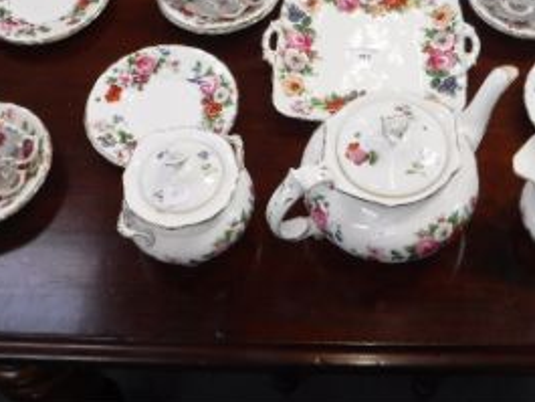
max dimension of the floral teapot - 243 millimeters
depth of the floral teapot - 904 millimeters
